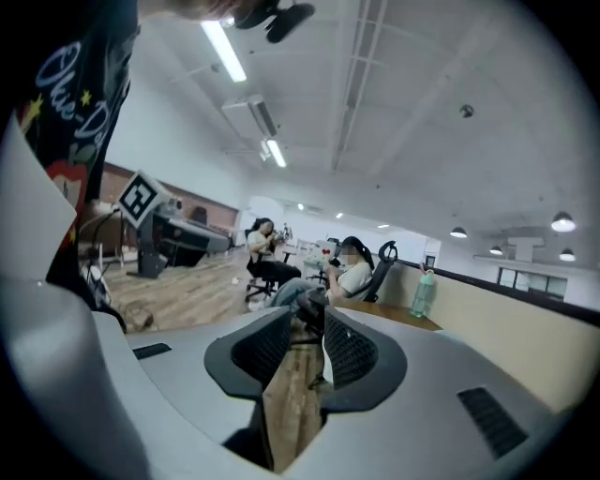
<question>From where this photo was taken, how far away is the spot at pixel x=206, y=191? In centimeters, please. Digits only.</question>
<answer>304</answer>
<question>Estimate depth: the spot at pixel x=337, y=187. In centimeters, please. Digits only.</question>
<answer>432</answer>
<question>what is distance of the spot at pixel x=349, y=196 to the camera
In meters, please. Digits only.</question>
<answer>4.29</answer>
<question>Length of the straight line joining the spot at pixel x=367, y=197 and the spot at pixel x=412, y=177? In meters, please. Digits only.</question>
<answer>1.48</answer>
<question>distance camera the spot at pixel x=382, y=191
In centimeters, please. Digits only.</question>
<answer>401</answer>
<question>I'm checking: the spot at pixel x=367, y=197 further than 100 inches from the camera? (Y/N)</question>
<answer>Y</answer>
